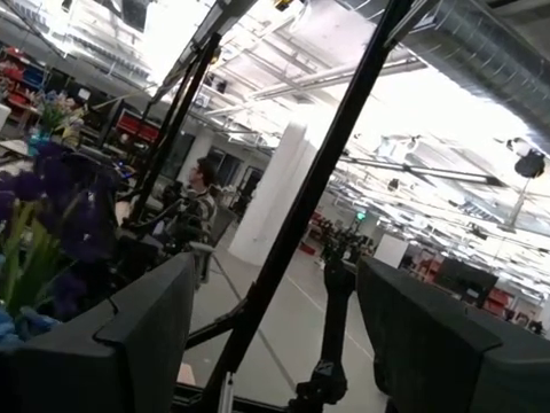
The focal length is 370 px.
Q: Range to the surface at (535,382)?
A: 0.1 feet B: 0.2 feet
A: B
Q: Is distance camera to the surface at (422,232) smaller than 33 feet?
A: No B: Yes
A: B
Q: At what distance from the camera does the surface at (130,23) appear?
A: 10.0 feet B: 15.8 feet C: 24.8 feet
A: B
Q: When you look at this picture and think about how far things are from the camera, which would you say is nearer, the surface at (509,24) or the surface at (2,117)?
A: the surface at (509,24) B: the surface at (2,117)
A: A
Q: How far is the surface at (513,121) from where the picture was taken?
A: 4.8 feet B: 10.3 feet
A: B
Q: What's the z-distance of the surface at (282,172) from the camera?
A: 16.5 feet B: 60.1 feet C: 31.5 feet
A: A
